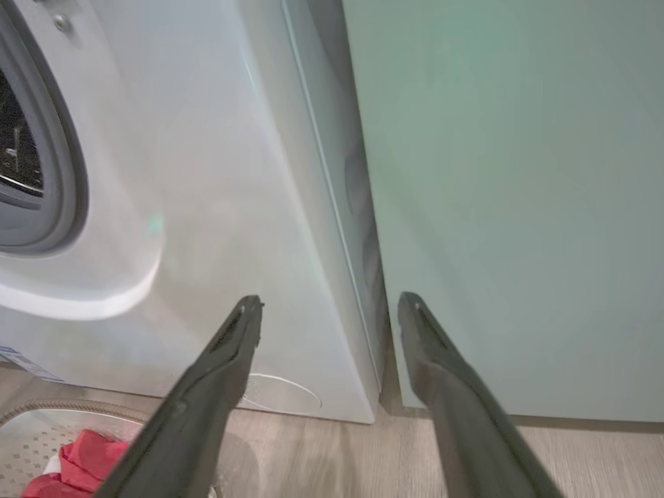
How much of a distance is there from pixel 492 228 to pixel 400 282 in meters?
0.068

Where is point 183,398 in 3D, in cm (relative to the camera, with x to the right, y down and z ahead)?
(-2.9, 3.0, 6.5)

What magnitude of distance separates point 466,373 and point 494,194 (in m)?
0.121

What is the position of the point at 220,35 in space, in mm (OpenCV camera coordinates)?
(-45, -86, 134)

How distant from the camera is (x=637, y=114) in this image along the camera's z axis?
133 millimetres

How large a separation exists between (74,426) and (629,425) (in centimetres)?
65.9

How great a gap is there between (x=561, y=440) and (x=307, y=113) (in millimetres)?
451

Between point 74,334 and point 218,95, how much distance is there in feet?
1.247

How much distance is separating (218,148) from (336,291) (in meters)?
0.127

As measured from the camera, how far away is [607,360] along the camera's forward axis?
247 mm

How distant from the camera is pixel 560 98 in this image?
0.135m

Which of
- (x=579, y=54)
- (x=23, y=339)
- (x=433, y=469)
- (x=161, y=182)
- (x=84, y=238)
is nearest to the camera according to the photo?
(x=579, y=54)

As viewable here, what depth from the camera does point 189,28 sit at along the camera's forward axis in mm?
134

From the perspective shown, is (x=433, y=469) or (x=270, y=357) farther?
(x=433, y=469)

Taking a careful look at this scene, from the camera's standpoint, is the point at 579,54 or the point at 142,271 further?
the point at 142,271

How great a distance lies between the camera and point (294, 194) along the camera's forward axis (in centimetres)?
18.4

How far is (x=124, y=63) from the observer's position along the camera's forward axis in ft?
0.489

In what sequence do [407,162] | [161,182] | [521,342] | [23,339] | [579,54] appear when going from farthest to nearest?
1. [23,339]
2. [521,342]
3. [161,182]
4. [407,162]
5. [579,54]

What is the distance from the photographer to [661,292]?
0.195 metres

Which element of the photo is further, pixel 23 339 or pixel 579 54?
pixel 23 339

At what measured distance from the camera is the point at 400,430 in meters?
0.423

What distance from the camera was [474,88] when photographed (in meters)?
0.138

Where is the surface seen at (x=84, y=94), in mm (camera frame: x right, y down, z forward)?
(-141, -88, 185)
